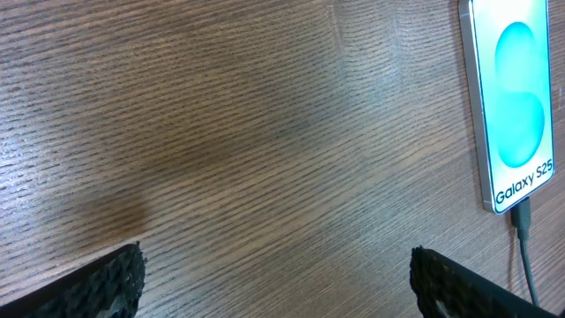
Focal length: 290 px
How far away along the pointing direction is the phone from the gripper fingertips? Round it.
Roughly 12 centimeters.

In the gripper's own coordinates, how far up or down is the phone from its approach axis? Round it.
That's 7 centimeters up, gripper frame.

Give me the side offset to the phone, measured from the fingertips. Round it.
Estimate: 13 centimeters right.

